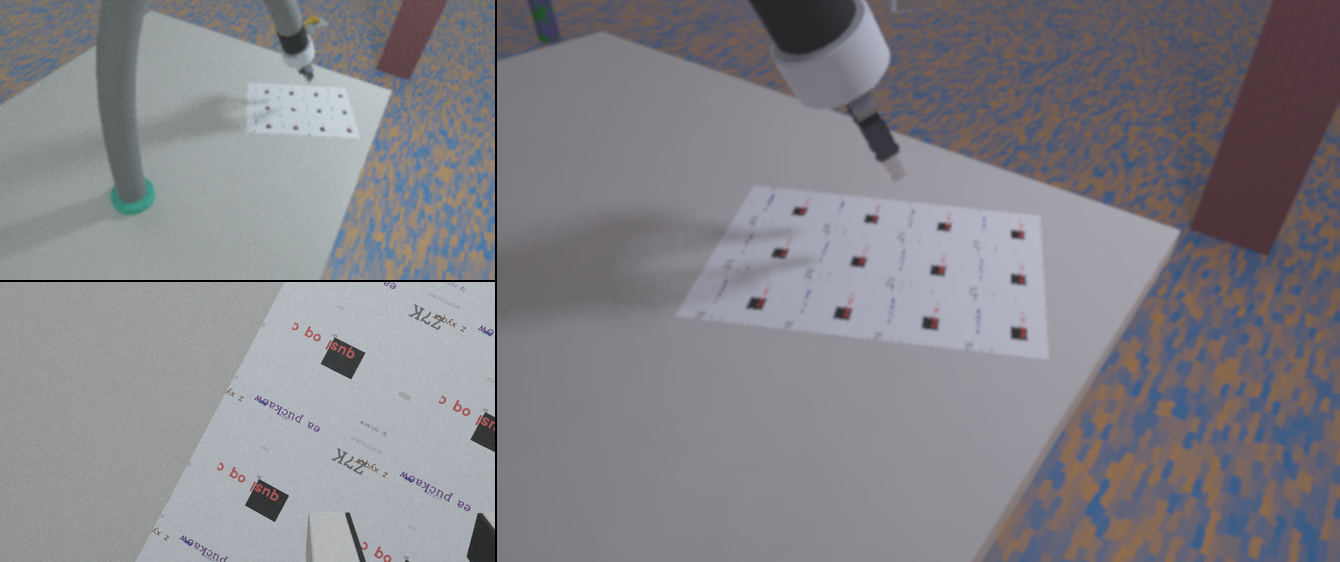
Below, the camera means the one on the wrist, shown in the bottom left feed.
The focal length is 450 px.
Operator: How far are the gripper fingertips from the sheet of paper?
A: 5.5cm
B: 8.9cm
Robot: B: 8.9cm
